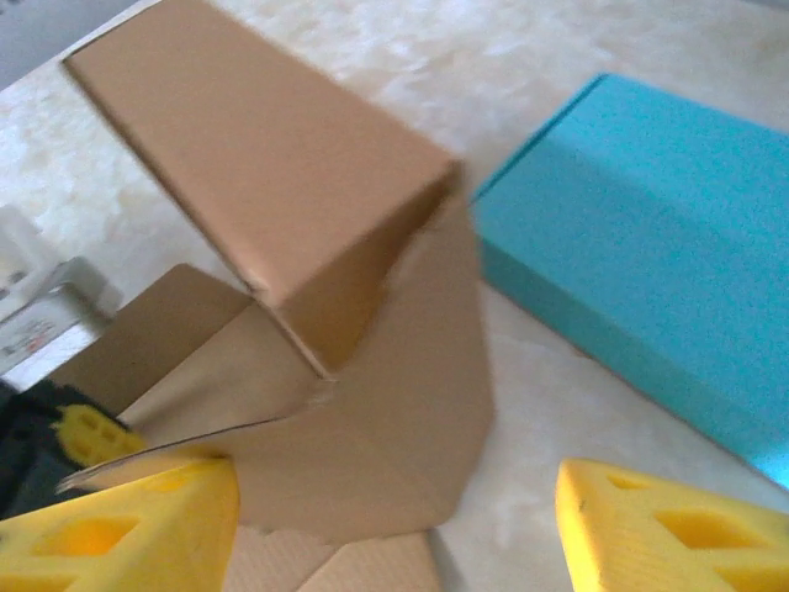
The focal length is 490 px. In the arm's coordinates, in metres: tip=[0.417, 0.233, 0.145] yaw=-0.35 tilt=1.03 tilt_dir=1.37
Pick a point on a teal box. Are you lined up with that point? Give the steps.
Teal box: pixel (641, 247)
Going straight down, the gripper lands at: (469, 548)
Offset right in the image ≈ 0.089 m
Offset up in the image ≈ 0.114 m
Image right, in the arm's axes = (cos(yaw), sin(yaw)) = (cos(-0.35), sin(-0.35)) = (0.939, -0.343)
Image up, in the arm's axes = (-sin(yaw), cos(yaw)) = (0.343, 0.939)
Move = offset right × image right + offset up × image up = 0.089 × (0.939, -0.343) + 0.114 × (0.343, 0.939) = (0.123, 0.077) m
Target = tip + move = (0.417, 0.233) + (0.123, 0.077) = (0.540, 0.310) m
Distance to move = √(0.123² + 0.077²) = 0.145 m
Lined up (within 0.02 m)? 0.145 ≥ 0.02, so no
